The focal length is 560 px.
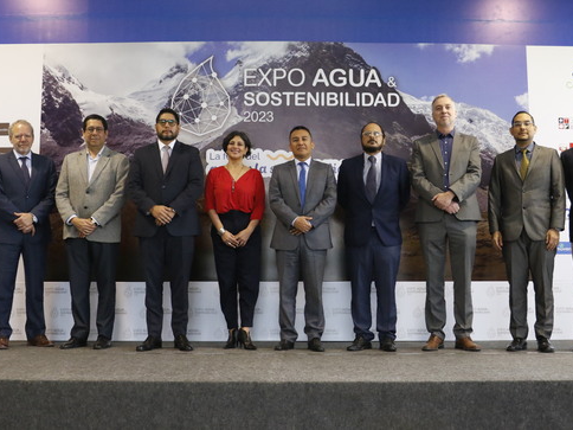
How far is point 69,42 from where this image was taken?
5.00 metres

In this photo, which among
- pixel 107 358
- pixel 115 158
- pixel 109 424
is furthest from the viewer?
pixel 115 158

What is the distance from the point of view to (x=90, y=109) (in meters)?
4.84

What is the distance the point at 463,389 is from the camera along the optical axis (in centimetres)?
259

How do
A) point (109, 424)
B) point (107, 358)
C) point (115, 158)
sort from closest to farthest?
point (109, 424) < point (107, 358) < point (115, 158)

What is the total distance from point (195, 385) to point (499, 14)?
4143 millimetres

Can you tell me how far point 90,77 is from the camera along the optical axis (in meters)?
4.87

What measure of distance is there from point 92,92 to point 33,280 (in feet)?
5.50

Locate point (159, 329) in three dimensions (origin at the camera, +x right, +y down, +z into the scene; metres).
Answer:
(-0.90, 0.81, 4.01)

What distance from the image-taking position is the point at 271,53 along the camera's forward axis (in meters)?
4.81

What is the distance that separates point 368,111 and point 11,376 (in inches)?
129

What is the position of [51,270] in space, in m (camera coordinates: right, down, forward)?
(-1.95, 0.46, 4.75)

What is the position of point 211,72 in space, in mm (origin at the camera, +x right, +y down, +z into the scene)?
(-639, -1212, 4814)

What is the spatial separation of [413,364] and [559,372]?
766 millimetres

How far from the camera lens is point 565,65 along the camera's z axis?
4714 mm

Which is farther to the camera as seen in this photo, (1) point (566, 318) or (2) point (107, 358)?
(1) point (566, 318)

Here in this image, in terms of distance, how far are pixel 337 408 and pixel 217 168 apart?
2.19 meters

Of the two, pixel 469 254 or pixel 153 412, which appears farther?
pixel 469 254

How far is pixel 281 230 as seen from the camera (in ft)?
13.3

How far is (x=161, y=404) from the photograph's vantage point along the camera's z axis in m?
2.63

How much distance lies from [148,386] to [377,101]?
3085mm

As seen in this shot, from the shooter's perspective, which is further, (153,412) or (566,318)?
(566,318)

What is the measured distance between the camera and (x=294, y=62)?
479 cm
